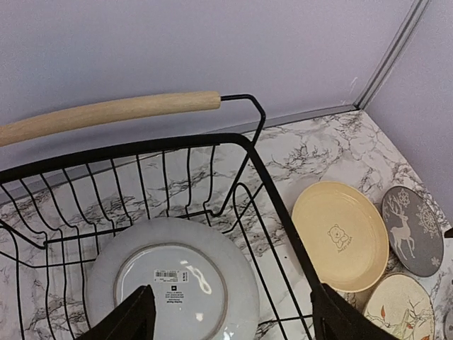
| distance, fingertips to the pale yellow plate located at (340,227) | 349 mm |
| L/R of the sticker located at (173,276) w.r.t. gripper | left |
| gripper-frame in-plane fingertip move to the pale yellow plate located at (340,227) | 190 mm right and 152 mm down |
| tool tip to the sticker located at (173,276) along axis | 115 mm |
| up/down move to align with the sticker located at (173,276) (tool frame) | 117 mm down |
